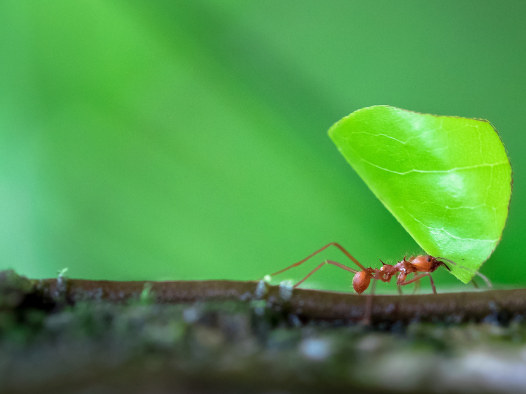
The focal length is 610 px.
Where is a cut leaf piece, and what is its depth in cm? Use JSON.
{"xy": [433, 178], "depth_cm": 5.4}
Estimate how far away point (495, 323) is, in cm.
3.9
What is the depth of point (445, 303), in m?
0.04
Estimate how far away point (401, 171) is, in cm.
5.5
